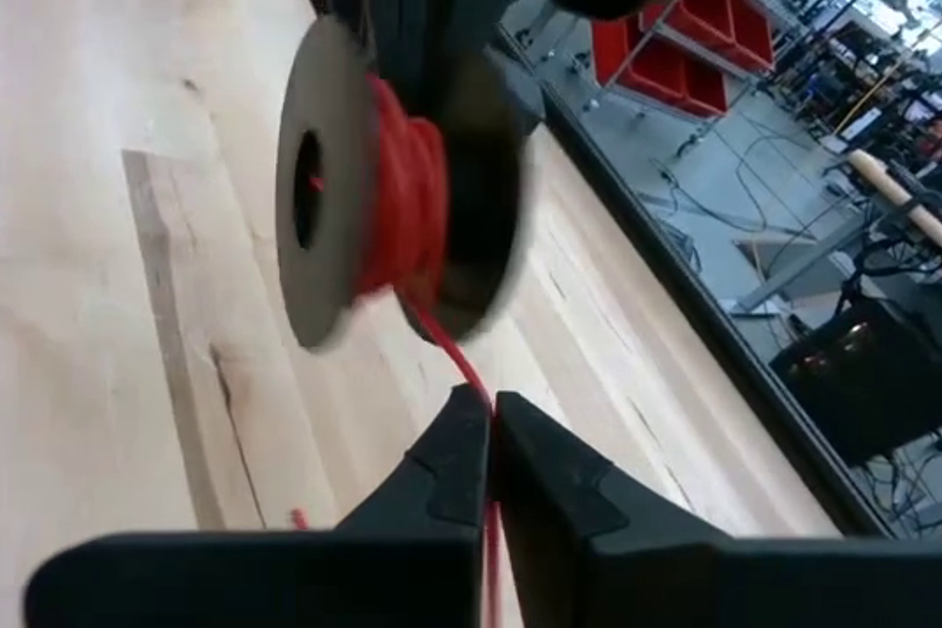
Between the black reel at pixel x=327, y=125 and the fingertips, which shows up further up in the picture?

In the picture, the black reel at pixel x=327, y=125 appears further up.

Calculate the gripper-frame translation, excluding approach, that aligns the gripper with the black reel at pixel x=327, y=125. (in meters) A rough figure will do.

Centering the claw on the black reel at pixel x=327, y=125 means moving it 0.03 m left and 0.05 m up.

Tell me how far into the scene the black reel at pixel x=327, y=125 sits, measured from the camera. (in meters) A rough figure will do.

In camera coordinates, the black reel at pixel x=327, y=125 has a depth of 0.11 m.

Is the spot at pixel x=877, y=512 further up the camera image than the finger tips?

No.

